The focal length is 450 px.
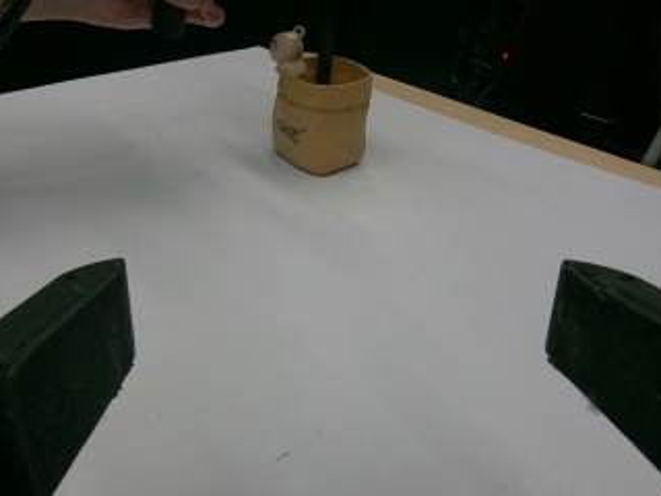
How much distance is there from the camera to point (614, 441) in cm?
20.3

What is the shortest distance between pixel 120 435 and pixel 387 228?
0.21 m

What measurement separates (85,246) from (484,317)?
0.25 m

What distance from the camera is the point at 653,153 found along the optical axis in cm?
144.1

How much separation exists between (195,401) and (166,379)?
2.0cm

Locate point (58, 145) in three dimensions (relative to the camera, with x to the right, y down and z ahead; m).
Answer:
(-0.248, -0.094, 0.393)

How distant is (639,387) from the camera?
76mm

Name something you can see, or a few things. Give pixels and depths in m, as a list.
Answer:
- tan cup [323,114]: 0.344 m

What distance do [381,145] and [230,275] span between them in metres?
0.22

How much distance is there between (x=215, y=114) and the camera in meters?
0.47

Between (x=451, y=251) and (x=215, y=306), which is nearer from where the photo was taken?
(x=215, y=306)

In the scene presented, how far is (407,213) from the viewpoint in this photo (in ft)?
1.11

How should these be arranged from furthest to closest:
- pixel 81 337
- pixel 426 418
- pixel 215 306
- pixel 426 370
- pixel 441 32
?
pixel 441 32
pixel 215 306
pixel 426 370
pixel 426 418
pixel 81 337

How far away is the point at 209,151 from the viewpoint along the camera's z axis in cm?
39.9

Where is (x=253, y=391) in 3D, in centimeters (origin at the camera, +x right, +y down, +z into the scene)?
(-3.7, 6.7, 20.9)

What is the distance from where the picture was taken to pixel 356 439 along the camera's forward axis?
194 mm

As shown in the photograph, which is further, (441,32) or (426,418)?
(441,32)

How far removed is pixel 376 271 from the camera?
283mm
